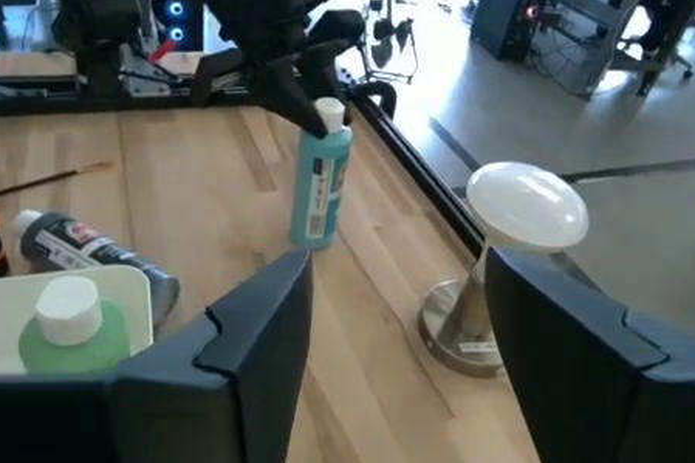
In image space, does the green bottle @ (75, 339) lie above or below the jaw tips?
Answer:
below
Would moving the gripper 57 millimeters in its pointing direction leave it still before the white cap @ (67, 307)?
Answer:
yes
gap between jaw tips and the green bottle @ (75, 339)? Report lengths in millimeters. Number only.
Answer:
207
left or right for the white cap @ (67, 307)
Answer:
left
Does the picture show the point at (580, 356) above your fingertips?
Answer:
no
